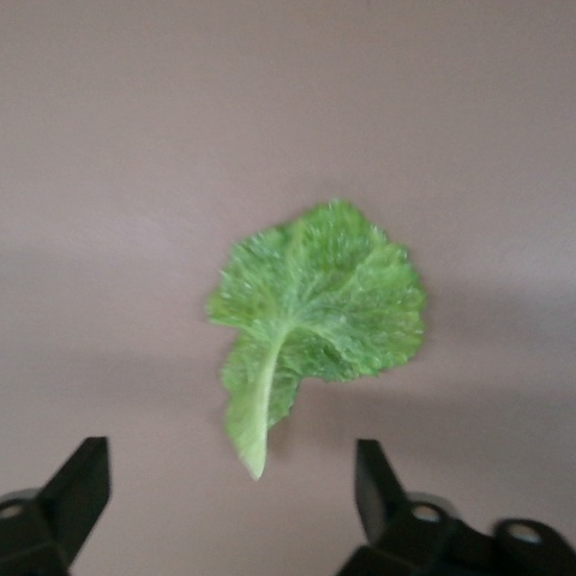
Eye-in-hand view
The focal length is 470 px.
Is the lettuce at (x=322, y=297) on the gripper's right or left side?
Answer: right
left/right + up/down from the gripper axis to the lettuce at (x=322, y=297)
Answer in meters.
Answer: right: 0.047, then up: 0.049
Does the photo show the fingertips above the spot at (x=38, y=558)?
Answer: yes
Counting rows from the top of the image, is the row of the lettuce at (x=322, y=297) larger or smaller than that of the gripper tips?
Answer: smaller
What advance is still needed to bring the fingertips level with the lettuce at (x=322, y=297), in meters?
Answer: 0.123
